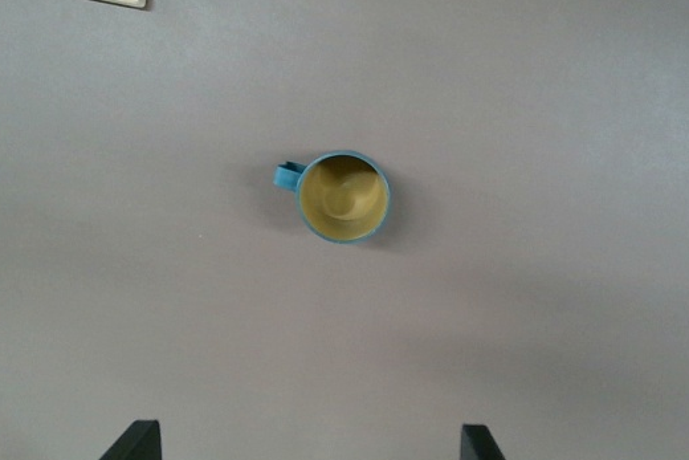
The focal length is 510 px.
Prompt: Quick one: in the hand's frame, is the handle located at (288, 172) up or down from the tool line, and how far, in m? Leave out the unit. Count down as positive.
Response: -0.092

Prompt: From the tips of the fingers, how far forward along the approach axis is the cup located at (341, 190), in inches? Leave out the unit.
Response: 15.6

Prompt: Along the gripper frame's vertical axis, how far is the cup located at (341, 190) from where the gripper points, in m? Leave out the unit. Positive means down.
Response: -0.077

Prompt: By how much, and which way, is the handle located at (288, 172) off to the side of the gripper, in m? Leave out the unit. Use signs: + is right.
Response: -0.041

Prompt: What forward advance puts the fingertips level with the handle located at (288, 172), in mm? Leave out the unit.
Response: 311

